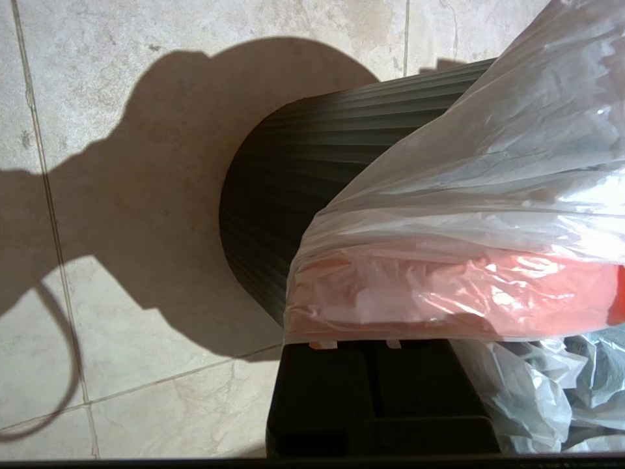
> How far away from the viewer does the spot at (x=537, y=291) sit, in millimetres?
Roughly 87 mm.
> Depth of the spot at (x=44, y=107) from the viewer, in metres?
Roughly 0.28 m.
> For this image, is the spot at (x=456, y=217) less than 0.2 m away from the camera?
Yep.
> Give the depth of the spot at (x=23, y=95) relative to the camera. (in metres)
Roughly 0.27 m.
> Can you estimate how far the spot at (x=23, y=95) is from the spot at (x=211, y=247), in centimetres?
Roughly 16 cm.
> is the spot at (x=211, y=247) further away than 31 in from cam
Nope.
